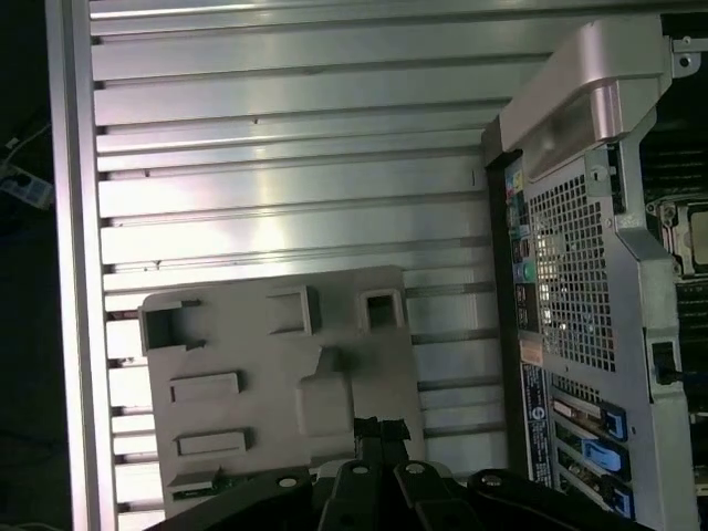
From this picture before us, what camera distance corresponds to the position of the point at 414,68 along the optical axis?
1.237 ft

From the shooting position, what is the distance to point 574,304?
26.9 centimetres

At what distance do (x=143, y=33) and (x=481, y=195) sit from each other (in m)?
0.323

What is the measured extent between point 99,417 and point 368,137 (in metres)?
0.327

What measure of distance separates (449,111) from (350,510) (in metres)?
0.351

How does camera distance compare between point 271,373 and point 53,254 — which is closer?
point 271,373

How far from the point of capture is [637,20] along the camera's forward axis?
0.685 feet

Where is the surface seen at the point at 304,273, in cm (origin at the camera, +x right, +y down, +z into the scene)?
(-4.1, 0.2, 36.6)

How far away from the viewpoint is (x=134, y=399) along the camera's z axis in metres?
0.363

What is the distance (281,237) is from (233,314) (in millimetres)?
75

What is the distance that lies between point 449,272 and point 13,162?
1.312 meters

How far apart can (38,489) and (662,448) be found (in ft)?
4.759

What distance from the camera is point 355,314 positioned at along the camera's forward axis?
0.361 metres

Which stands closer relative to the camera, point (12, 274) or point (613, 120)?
point (613, 120)

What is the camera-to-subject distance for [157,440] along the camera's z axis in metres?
0.352

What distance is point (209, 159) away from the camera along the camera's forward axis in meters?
0.371

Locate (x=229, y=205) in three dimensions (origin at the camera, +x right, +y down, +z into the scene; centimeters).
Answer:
(-10.5, -5.6, 37.0)

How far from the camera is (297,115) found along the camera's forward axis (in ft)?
1.226

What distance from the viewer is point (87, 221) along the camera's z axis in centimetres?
36.6

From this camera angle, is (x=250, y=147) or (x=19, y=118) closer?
(x=250, y=147)

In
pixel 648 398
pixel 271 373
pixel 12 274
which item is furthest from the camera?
pixel 12 274

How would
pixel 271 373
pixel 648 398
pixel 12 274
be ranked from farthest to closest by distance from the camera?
1. pixel 12 274
2. pixel 271 373
3. pixel 648 398

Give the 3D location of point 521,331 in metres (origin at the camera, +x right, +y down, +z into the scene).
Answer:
(0.133, 0.048, 0.347)
